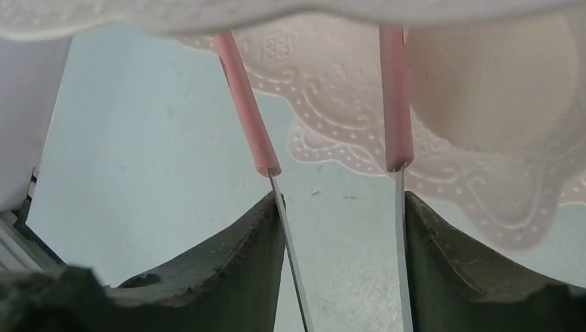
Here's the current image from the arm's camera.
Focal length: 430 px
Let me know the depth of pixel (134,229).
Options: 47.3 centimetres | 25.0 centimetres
47.3 centimetres

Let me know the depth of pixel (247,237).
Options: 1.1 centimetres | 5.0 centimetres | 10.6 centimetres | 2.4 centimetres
10.6 centimetres

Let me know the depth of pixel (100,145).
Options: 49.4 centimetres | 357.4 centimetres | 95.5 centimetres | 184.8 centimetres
49.4 centimetres

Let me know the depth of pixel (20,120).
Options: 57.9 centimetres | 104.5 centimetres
57.9 centimetres

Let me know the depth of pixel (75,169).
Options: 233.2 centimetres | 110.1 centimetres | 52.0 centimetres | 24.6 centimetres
52.0 centimetres

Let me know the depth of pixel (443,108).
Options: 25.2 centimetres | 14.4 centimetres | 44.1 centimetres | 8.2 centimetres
14.4 centimetres

